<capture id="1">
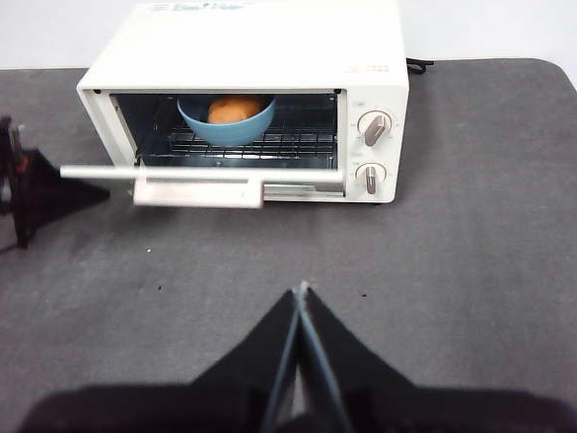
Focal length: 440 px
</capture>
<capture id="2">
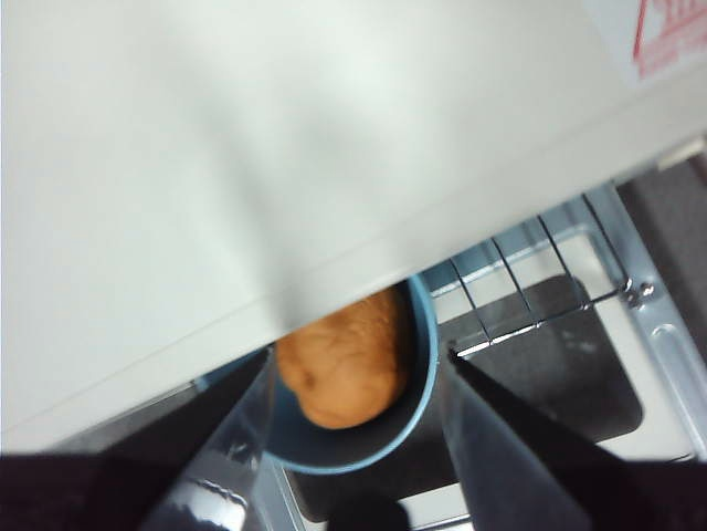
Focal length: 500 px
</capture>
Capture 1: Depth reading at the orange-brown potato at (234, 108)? 52.3 cm
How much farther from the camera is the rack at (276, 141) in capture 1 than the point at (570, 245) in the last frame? 29.6 cm
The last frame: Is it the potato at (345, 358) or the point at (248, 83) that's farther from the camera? the potato at (345, 358)
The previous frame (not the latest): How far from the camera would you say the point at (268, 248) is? 57.7 cm
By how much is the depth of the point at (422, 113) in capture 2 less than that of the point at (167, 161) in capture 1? 46.3 cm
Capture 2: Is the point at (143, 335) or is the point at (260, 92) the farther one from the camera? the point at (143, 335)
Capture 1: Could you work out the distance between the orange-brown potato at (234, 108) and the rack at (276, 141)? 9.2 cm
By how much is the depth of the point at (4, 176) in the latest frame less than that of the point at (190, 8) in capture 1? 41.2 cm
